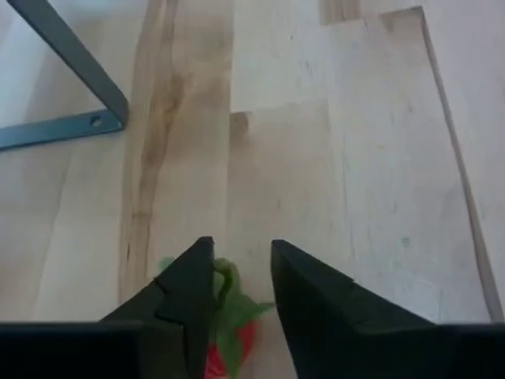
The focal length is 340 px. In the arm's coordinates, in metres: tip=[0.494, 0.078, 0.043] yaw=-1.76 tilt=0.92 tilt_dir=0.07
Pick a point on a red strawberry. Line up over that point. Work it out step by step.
Red strawberry: pixel (229, 342)
Where the gripper would land: (257, 271)
Error right in the image ≈ -0.010 m
Error up in the image ≈ -0.024 m
Image right, in the arm's axes = (cos(yaw), sin(yaw)) = (cos(-1.76), sin(-1.76)) = (-0.188, -0.982)
Image up, in the arm's axes = (-sin(yaw), cos(yaw)) = (0.982, -0.188)
Move = error right × image right + error up × image up = -0.010 × (-0.188, -0.982) + (-0.024) × (0.982, -0.188) = (-0.022, 0.014) m
Goal = tip + move = (0.494, 0.078) + (-0.022, 0.014) = (0.472, 0.092) m
Distance to move = √((-0.022)² + 0.014²) = 0.026 m
Lined up before the move (within 0.02 m)? 0.026 ≥ 0.02, so no
